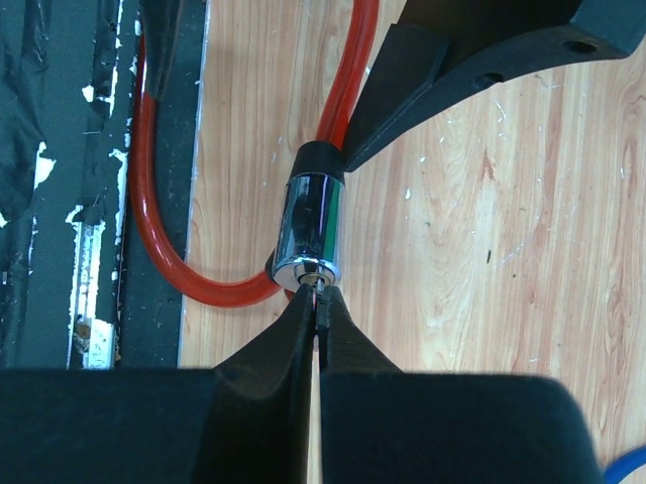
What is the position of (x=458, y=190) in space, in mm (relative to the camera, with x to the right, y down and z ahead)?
(96, -37, 304)

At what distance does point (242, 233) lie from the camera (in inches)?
9.92

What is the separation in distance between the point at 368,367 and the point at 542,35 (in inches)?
3.38

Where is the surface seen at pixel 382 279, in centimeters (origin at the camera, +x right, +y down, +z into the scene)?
(3.9, 2.5, 28.6)

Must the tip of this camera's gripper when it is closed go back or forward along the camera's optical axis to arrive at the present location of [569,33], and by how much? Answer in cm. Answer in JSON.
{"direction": "back", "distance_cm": 5.5}

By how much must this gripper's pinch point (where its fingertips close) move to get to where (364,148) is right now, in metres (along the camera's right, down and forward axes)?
(0.017, -0.055, 0.020)

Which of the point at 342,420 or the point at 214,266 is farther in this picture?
the point at 214,266

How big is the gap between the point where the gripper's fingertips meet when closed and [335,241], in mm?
20

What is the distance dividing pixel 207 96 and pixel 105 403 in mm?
231

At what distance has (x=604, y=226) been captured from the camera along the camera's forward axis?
0.361 metres

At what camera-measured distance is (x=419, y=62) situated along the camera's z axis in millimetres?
141

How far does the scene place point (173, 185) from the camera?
0.240 meters

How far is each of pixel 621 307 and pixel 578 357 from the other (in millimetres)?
65

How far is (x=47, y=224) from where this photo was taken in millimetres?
217

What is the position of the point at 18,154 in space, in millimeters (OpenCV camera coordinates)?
(-145, -42, 211)

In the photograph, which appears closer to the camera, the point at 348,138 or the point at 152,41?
the point at 152,41

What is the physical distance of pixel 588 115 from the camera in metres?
0.345

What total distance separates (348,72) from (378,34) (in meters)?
0.102

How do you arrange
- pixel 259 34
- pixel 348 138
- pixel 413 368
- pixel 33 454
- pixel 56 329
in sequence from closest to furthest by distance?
pixel 33 454 → pixel 348 138 → pixel 56 329 → pixel 259 34 → pixel 413 368

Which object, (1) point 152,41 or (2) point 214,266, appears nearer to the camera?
(1) point 152,41

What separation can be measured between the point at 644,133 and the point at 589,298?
0.514ft

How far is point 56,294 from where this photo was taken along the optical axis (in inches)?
8.69

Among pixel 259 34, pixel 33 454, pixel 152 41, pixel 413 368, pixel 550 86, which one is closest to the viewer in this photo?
pixel 33 454

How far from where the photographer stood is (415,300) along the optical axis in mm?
297

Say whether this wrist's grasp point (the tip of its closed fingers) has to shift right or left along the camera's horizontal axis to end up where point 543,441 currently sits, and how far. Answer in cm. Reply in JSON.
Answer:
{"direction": "right", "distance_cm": 1.6}

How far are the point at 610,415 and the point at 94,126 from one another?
460 mm

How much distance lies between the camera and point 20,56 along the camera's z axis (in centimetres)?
20.8
